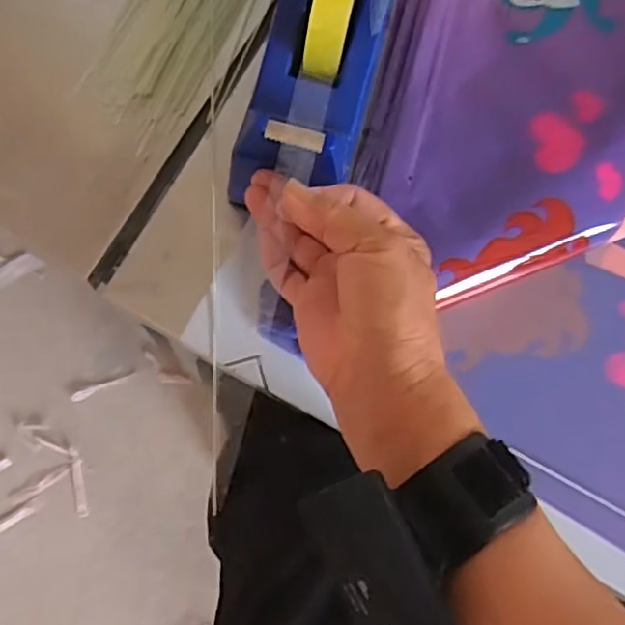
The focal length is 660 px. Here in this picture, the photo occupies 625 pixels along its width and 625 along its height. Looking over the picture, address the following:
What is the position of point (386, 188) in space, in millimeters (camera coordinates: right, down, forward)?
(46, -77, 410)

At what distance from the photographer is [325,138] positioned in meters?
0.344

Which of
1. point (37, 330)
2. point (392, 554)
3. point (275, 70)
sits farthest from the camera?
point (37, 330)

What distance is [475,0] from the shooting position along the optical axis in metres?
0.459

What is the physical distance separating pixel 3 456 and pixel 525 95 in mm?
712

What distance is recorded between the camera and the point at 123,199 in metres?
0.419

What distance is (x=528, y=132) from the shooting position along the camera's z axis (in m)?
0.423

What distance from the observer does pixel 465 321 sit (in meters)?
0.433

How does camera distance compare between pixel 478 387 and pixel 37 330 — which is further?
pixel 37 330

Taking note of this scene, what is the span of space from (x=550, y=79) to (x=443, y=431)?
0.276 metres

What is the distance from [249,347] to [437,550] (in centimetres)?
18.7

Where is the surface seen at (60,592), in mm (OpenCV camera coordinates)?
(-296, 328, 772)

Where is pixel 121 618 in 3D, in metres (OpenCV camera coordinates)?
(-0.223, 0.354, 0.772)

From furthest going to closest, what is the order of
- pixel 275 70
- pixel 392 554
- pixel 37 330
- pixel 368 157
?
1. pixel 37 330
2. pixel 368 157
3. pixel 275 70
4. pixel 392 554

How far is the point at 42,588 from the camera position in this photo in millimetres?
770

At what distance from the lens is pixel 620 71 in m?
0.433

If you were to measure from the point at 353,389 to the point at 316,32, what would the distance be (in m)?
0.192

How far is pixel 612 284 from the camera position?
442mm

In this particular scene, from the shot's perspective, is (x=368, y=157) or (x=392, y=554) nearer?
(x=392, y=554)

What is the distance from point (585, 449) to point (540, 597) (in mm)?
195

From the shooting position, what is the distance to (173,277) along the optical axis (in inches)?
16.27

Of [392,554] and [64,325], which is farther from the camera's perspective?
[64,325]

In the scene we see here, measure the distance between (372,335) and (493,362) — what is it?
0.544 ft
